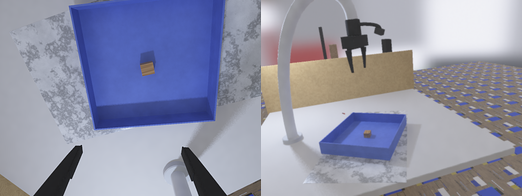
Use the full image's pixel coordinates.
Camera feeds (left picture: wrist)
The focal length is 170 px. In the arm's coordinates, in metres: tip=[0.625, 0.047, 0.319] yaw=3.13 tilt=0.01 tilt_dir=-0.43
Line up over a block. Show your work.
Block: pixel (147, 68)
Where the gripper would land: (133, 75)
Error right in the image ≈ 0.034 m
Error up in the image ≈ 0.024 m
Image right, in the arm's axes = (cos(yaw), sin(yaw)) = (cos(3.13), sin(3.13)) = (-1.000, 0.012)
Image up, in the arm's axes = (-sin(yaw), cos(yaw)) = (-0.012, -1.000)
Move = error right · image right + error up · image up = 0.034 · (-1.000, 0.012) + 0.024 · (-0.012, -1.000) = (-0.034, -0.024) m
Target = tip + move = (0.625, 0.047) + (-0.034, -0.024) = (0.591, 0.023) m
Distance to move = √((-0.034)² + (-0.024)²) = 0.042 m
Lined up before moving (within 0.02 m)? 0.042 ≥ 0.02, so no
